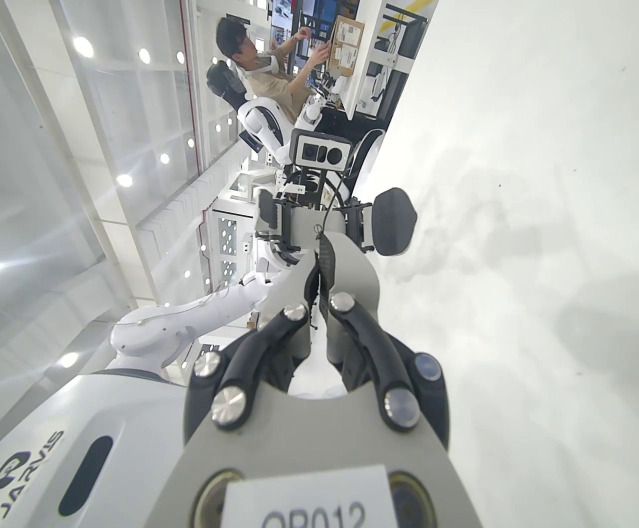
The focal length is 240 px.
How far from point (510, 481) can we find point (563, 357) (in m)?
0.09

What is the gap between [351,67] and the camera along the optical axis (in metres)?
1.36

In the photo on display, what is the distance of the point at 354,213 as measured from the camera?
21.9cm

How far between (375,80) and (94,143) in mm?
3770

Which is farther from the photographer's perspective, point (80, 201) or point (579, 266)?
point (80, 201)

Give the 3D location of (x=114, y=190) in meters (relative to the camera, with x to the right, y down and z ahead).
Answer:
(-3.213, -0.936, 3.384)

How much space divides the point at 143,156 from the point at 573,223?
17.738 feet

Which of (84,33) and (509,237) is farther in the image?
(84,33)

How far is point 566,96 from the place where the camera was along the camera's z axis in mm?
155

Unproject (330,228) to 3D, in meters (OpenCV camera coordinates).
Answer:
(0.008, -0.022, 0.222)

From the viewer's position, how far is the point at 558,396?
5.15 inches

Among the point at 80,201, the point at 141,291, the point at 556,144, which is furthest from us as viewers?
the point at 141,291

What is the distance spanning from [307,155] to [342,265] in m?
0.19

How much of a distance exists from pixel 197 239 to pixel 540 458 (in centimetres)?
650.6

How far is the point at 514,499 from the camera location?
140 mm

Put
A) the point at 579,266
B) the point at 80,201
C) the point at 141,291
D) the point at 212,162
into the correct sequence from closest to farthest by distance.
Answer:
the point at 579,266 < the point at 80,201 < the point at 141,291 < the point at 212,162

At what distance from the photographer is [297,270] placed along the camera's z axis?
0.362 feet

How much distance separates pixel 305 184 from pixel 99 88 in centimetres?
476.7

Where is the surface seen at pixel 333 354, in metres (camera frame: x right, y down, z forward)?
(0.004, 0.042, 0.092)

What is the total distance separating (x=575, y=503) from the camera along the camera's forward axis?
0.373ft

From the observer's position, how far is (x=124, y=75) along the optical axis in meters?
3.38

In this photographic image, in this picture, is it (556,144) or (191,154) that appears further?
(191,154)

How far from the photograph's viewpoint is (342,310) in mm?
82
